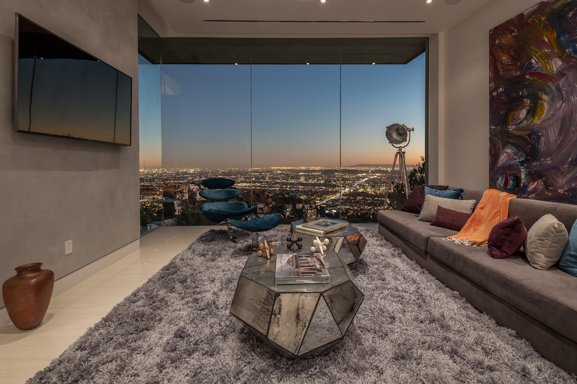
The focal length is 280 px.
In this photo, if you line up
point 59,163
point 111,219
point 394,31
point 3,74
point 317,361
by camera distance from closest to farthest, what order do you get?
point 317,361
point 3,74
point 59,163
point 111,219
point 394,31

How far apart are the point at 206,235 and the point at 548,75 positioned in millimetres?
4444

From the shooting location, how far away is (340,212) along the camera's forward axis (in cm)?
504

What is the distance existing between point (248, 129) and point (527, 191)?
400cm

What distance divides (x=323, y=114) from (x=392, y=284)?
3.44m

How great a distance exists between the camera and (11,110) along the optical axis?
188 cm

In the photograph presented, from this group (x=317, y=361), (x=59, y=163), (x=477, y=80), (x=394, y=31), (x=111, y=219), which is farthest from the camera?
(x=394, y=31)

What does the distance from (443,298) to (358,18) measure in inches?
153

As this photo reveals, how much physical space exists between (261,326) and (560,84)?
3.46 m

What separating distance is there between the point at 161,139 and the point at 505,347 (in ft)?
16.7

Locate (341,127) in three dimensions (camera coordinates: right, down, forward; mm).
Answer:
(955, -1153, 4926)

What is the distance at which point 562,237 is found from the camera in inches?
67.5

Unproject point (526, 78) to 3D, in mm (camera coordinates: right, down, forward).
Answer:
(2544, -1218, 2939)

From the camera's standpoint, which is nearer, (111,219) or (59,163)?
(59,163)

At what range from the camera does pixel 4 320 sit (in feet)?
5.94

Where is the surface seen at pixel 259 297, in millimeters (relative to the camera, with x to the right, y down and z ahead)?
(-151, 550, 1438)

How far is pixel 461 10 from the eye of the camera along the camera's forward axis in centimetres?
378

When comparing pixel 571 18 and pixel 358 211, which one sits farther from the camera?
pixel 358 211

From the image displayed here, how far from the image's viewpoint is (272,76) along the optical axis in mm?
4902

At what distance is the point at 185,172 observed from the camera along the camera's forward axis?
4930 millimetres

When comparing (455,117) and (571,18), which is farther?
(455,117)

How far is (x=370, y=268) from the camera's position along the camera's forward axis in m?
2.65

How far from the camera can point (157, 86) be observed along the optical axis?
461 centimetres
